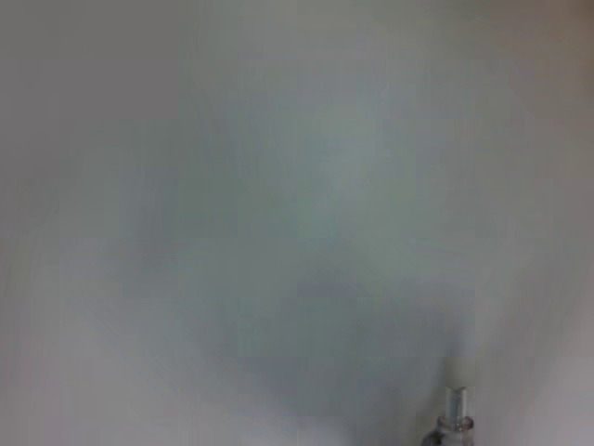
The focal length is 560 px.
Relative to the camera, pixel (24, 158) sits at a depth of 20.7 centimetres.
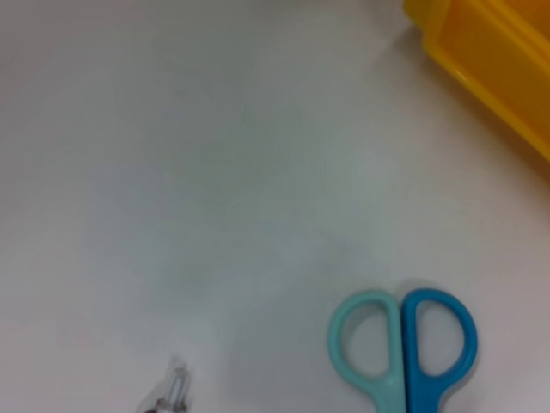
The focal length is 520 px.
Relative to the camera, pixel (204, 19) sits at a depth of 21.3 centimetres.
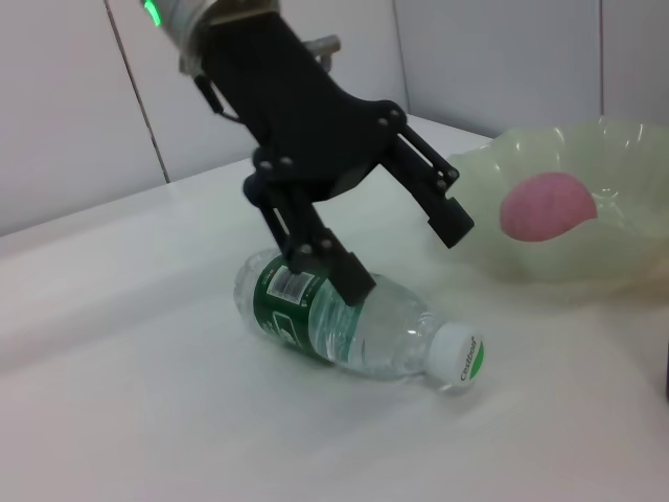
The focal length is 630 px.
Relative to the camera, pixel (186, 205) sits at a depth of 73.7 centimetres.
